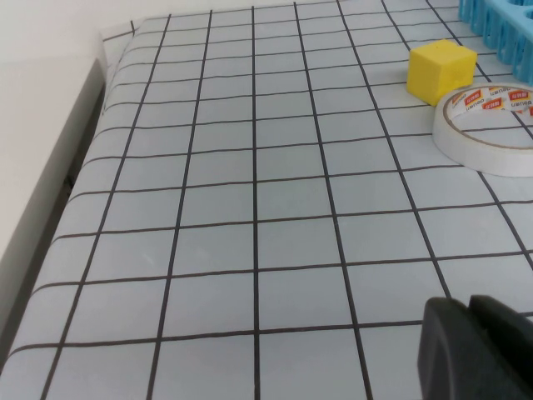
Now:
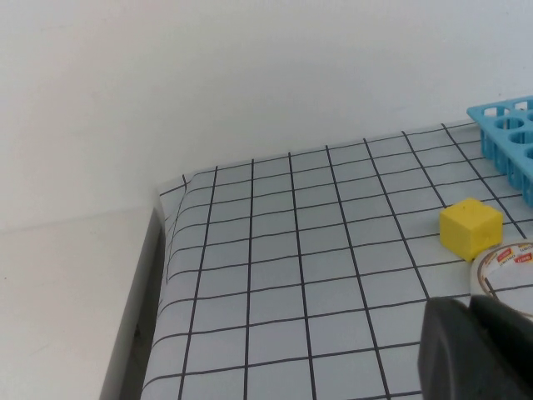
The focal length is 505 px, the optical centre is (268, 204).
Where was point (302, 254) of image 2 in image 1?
[257, 94]
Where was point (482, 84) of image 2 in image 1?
out of view
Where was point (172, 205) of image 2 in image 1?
[116, 52]
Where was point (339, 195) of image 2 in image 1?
[303, 46]
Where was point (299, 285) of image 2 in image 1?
[250, 121]
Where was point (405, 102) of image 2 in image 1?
out of view
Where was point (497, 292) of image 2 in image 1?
[460, 133]
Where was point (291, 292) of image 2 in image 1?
[240, 126]
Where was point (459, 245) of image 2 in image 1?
[426, 88]
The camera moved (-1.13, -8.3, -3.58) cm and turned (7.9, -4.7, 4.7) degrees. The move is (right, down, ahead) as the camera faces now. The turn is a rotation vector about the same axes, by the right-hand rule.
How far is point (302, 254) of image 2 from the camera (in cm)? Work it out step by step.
Match in image 1: (257, 94)
Lens distortion: small
Corrected for the turn = (257, 94) rotated by (-7.9, 4.7, -4.7) degrees = (292, 165)
Shift in y = 165 - 254 = -89 px
Pixels from centre = 165 - 204 = -39 px
Depth = (focal length * move down - pixels from centre * move ahead) / shift = (505 * (-8.3) - (-39) * (-3.58)) / (-89) = (-4191.5 - 139.62) / (-89) = -4331.12 / (-89) = 48.7 cm
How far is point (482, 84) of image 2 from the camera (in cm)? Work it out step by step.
Match in image 1: out of view, so can't triangulate
Depth by eye: about 62.9 cm
